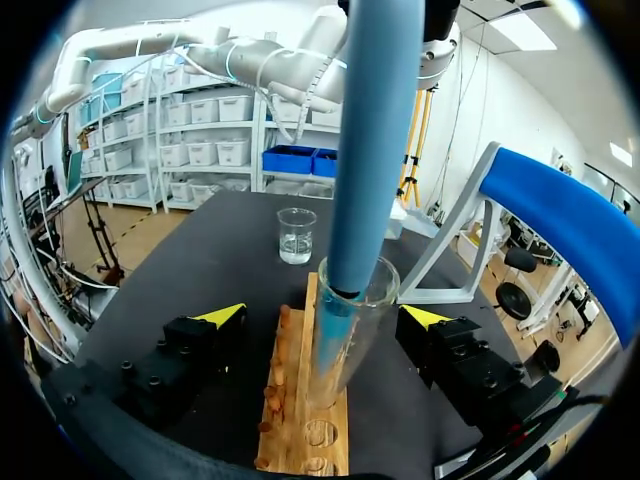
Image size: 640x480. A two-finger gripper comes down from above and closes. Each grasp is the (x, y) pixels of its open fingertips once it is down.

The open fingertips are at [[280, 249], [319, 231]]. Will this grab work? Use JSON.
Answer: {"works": true}

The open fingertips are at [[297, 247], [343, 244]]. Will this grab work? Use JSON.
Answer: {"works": false, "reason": "slips"}

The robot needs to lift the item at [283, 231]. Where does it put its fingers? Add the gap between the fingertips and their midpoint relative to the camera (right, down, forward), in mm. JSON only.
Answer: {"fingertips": [[274, 236], [316, 241]], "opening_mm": 71, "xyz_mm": [-48, 8, 347]}

